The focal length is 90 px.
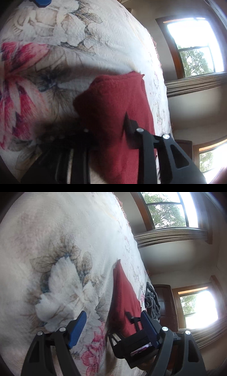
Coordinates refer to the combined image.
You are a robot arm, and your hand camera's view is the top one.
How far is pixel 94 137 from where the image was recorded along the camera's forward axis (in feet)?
0.260

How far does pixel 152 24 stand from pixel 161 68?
46.00 inches

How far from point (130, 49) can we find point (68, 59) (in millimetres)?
230

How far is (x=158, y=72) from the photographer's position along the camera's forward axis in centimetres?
75.8

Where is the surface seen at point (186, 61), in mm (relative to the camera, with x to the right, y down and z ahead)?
(1447, -641, 1218)

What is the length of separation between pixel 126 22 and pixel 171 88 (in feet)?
4.750

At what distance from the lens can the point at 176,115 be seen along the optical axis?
1468 mm

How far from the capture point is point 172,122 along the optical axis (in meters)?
1.548

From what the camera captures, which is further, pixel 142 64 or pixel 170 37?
pixel 170 37

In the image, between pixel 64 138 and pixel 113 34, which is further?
pixel 113 34

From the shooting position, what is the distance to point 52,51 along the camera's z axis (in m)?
0.067

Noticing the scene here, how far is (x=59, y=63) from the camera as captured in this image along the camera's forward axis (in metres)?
0.076

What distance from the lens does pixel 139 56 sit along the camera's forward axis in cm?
34.5

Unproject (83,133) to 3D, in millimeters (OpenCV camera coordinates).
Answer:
(-31, 41, 79)

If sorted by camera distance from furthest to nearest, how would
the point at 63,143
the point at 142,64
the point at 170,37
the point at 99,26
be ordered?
the point at 170,37
the point at 142,64
the point at 99,26
the point at 63,143

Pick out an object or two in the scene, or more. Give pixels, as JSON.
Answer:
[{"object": "red cloth", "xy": [113, 99]}]

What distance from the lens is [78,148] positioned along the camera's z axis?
5.4 cm

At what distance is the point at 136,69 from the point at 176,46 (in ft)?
5.485
